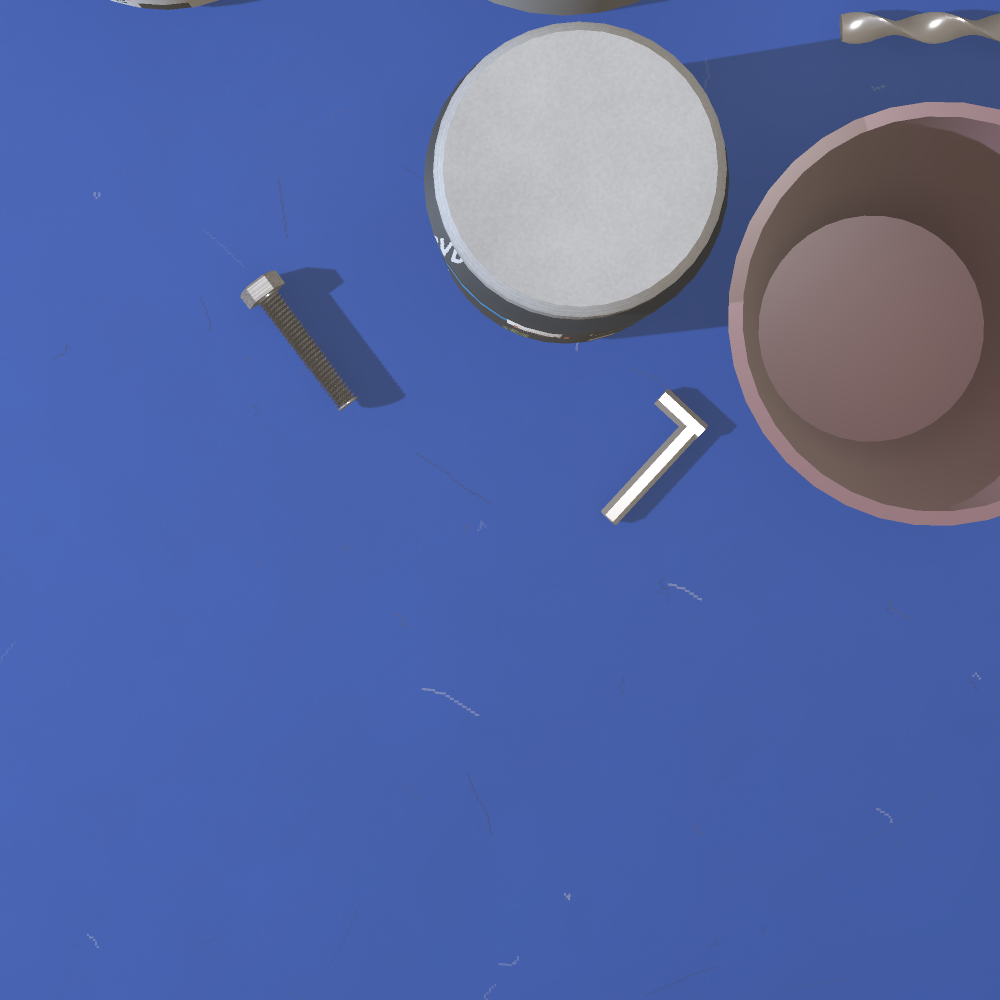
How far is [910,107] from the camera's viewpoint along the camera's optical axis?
40.8cm

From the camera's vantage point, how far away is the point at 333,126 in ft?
1.600

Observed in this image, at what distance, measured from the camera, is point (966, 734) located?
0.495 metres

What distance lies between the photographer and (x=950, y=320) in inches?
19.12

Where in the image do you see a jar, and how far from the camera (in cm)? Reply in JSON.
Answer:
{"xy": [575, 181], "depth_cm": 39.3}

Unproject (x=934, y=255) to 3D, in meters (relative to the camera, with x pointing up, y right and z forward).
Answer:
(0.060, 0.106, 0.485)

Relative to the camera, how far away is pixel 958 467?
1.462 feet

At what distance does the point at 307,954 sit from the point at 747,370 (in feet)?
0.632

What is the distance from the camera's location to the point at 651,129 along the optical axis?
15.47 inches

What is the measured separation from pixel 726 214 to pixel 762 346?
1.33 inches

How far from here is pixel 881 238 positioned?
1.590ft

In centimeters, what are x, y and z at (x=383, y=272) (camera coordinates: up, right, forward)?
(5.6, -2.9, 48.9)

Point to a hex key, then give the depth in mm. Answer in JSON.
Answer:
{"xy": [660, 457], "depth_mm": 487}

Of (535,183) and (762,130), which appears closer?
(535,183)

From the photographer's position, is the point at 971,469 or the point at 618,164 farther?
the point at 971,469

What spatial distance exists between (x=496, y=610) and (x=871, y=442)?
0.331ft

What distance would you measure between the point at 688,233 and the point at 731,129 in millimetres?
103

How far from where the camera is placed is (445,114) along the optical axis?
15.53 inches

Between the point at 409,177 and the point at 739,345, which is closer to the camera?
the point at 739,345
